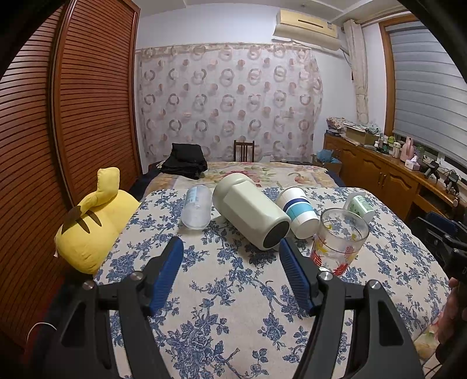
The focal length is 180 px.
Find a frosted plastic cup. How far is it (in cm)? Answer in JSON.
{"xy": [197, 205], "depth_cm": 31.2}
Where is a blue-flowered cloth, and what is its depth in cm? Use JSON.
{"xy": [228, 291], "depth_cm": 21.3}
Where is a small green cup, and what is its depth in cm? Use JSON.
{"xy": [360, 205], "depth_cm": 31.3}
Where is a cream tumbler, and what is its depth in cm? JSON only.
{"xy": [251, 210], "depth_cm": 27.0}
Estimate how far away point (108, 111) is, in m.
0.76
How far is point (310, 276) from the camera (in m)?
0.07
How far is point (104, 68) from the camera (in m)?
0.61
